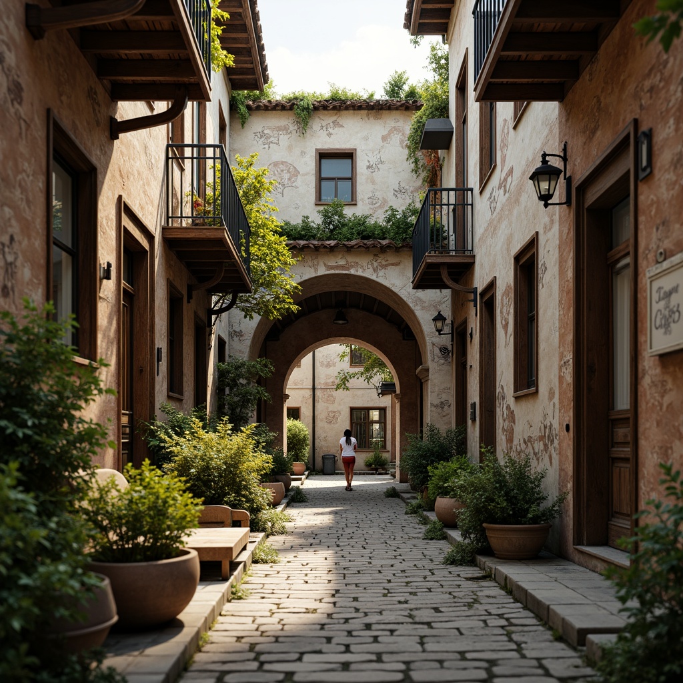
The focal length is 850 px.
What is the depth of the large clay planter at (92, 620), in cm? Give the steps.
Edge pixels: (112, 589), (65, 648)
Actual size ≈ 32.7 cm
Size in pixels = sqrt((112 - 65)^2 + (648 - 589)^2) = 75 px
Distance from the camera = focal length * actual size / size in pixels = 850 * 32.7 / 75 = 370.6 cm
